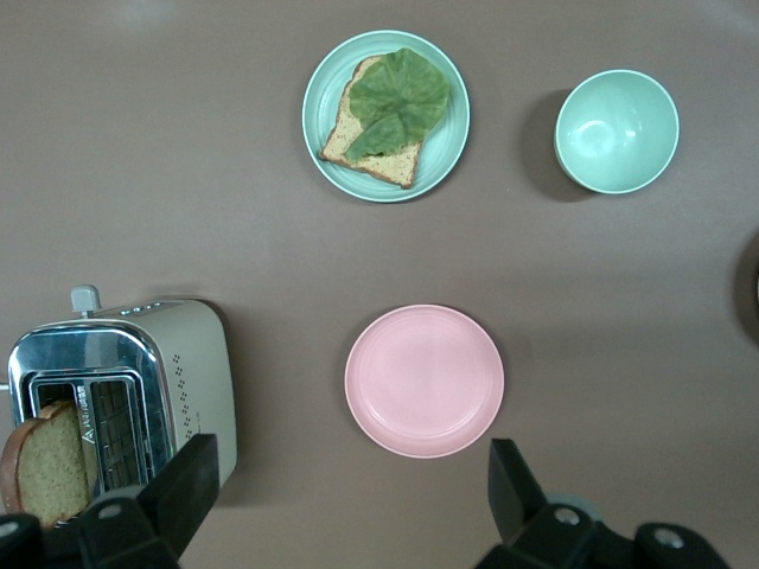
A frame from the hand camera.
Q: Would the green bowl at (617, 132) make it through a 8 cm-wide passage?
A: Nope
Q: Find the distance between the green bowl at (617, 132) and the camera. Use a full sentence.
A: From the viewpoint of this photo, the green bowl at (617, 132) is 54.4 cm away.
